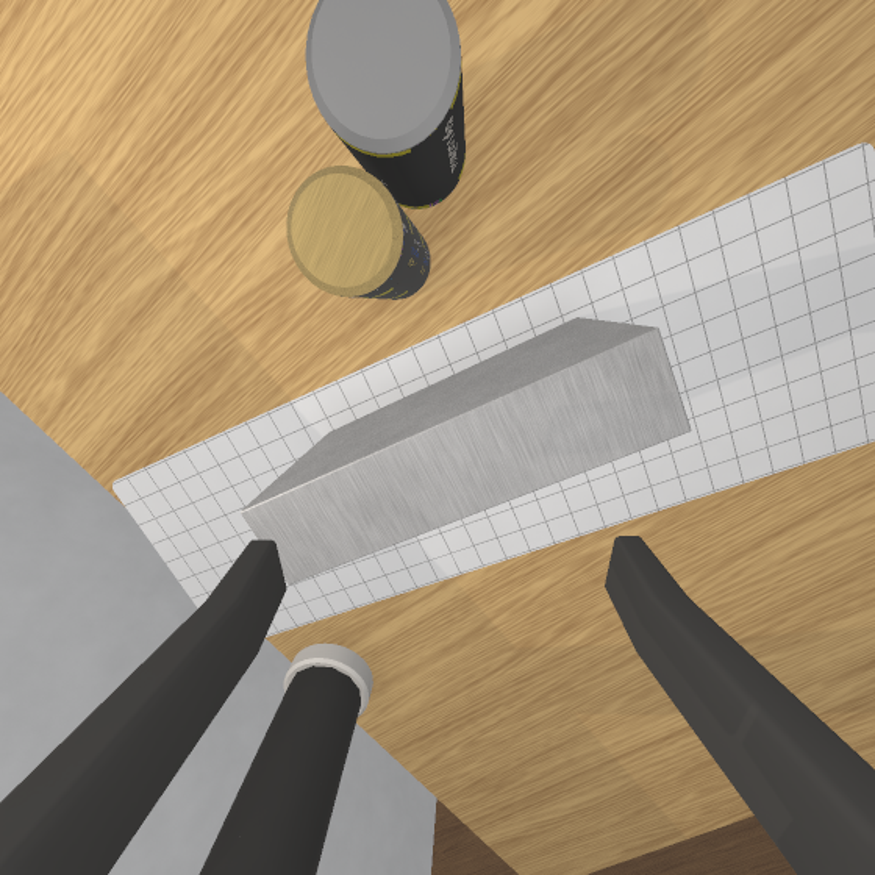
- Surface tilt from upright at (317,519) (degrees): 90°
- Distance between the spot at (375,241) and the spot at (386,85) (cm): 6.2 centimeters
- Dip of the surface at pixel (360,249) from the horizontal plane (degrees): 0°
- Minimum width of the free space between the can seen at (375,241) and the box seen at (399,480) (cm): 6.7 centimeters
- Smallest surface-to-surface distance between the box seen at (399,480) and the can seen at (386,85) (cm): 11.4 centimeters
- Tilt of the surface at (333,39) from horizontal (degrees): 0°
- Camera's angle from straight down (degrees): 19°
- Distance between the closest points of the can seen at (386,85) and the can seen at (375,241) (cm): 1.0 centimeters
